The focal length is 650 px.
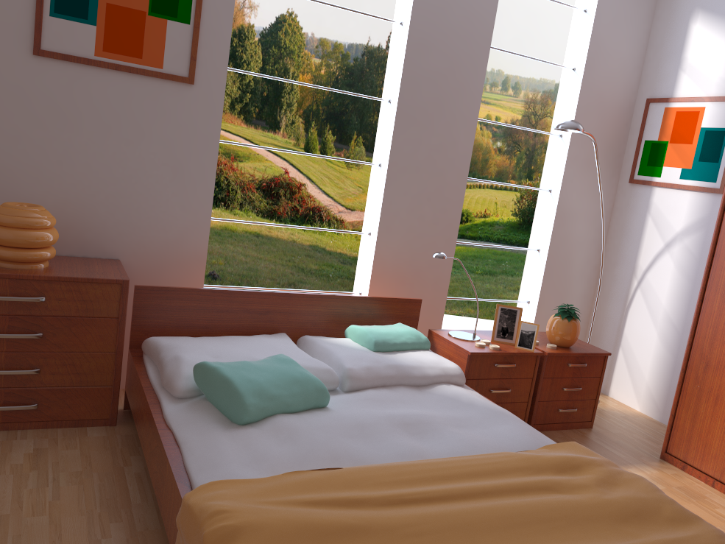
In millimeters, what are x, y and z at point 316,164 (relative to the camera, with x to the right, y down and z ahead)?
(-380, -895, 5437)

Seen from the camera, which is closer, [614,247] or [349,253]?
[614,247]

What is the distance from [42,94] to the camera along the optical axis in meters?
2.69

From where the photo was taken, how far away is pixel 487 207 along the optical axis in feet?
19.1

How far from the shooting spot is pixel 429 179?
355 centimetres

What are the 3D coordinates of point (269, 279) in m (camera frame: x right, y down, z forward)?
(-0.79, 0.06, 5.50)

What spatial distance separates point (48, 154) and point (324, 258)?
308 cm

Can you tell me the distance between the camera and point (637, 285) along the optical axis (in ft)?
13.0

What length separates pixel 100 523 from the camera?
2022 millimetres

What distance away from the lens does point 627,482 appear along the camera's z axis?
6.84 ft

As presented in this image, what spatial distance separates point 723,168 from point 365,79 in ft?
9.49

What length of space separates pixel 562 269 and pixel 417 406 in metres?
1.92

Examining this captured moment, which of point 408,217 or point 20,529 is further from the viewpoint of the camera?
point 408,217

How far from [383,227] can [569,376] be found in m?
1.24

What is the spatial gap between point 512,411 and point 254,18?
140 inches

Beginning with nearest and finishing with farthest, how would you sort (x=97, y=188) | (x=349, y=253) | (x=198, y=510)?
(x=198, y=510) → (x=97, y=188) → (x=349, y=253)

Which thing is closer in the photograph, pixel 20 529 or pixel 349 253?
pixel 20 529

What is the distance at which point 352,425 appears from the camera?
88.6 inches

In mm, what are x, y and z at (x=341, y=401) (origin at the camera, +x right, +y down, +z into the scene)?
(-78, 493, 2485)

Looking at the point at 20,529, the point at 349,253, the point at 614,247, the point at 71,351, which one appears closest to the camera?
the point at 20,529

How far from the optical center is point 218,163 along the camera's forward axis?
5119 millimetres

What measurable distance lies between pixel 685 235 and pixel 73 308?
3192 mm

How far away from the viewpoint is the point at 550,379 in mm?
3301
